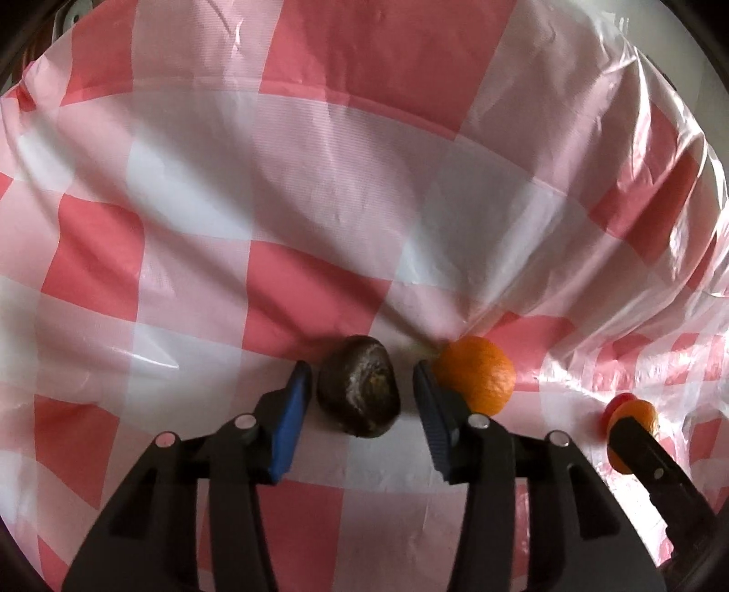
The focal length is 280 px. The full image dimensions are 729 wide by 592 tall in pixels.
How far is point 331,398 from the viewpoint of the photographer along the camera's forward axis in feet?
0.32

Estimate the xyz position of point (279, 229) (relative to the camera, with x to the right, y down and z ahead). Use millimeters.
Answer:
(-35, -29, 108)

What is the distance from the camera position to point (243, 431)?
6.5 cm

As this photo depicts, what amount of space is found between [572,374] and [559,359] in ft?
0.07

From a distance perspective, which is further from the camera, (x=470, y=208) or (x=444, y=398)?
(x=470, y=208)

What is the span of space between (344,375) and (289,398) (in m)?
0.02

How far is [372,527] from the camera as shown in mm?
93

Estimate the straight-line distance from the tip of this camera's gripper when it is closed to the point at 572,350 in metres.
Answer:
0.13

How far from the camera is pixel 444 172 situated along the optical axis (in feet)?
0.33

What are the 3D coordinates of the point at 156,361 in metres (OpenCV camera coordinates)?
(-0.096, 0.028, 0.102)

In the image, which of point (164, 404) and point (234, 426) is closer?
point (234, 426)

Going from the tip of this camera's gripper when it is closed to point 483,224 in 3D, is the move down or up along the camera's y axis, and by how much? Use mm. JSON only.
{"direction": "up", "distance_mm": 67}

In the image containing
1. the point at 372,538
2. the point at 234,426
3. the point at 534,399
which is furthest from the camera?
the point at 534,399

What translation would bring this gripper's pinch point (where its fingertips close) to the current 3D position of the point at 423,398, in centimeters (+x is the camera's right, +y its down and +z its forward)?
(2.2, 0.1, -3.2)

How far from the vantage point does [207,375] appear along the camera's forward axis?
0.365 feet

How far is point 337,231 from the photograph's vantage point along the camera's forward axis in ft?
0.35

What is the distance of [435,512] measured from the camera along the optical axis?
10.0 centimetres

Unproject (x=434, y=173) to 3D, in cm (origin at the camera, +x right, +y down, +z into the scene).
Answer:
(2.7, -5.0, 9.9)

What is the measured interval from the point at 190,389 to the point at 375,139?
0.13 m

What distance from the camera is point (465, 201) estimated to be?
0.342 feet

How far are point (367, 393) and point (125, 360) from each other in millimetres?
110

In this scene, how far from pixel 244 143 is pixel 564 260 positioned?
0.504ft

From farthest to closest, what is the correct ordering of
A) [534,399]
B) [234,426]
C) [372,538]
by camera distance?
[534,399] → [372,538] → [234,426]

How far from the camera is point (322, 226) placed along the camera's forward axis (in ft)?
0.35

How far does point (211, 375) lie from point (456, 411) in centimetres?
10.4

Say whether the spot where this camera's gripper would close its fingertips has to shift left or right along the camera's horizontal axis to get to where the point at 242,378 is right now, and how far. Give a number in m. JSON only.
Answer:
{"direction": "left", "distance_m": 0.055}
